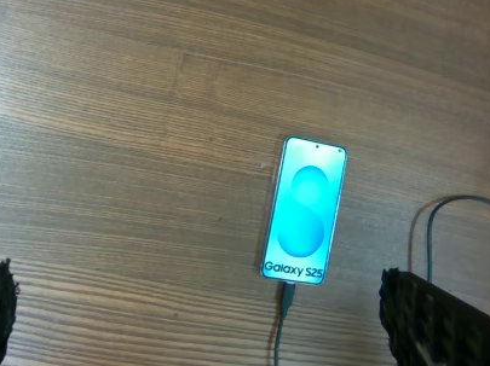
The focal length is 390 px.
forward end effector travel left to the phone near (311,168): 11 in
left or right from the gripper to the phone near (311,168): Right
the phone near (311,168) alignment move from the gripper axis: Right: 4 in, down: 5 in
